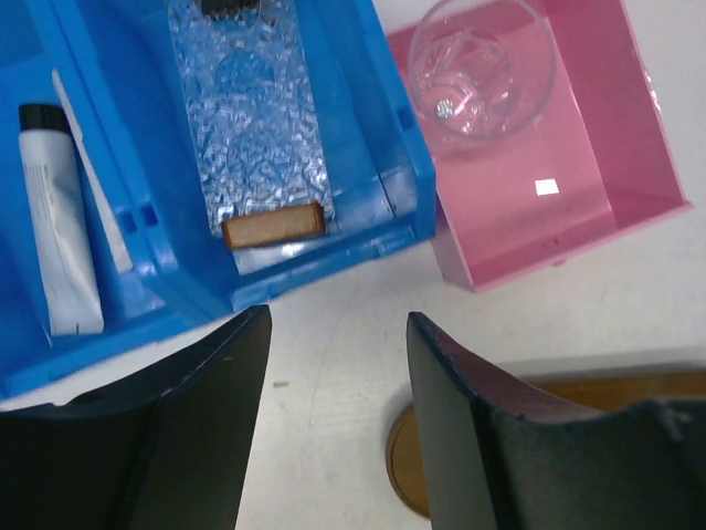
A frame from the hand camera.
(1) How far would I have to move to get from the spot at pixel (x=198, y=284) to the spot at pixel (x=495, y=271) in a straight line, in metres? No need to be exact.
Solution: 0.19
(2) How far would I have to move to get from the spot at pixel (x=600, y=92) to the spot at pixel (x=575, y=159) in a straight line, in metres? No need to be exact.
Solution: 0.05
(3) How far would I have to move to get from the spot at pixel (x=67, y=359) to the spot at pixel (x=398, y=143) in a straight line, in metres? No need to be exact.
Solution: 0.25
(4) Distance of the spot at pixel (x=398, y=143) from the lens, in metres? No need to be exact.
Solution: 0.23
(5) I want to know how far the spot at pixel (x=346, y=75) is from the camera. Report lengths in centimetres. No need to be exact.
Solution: 30
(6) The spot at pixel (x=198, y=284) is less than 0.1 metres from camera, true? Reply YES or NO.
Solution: NO
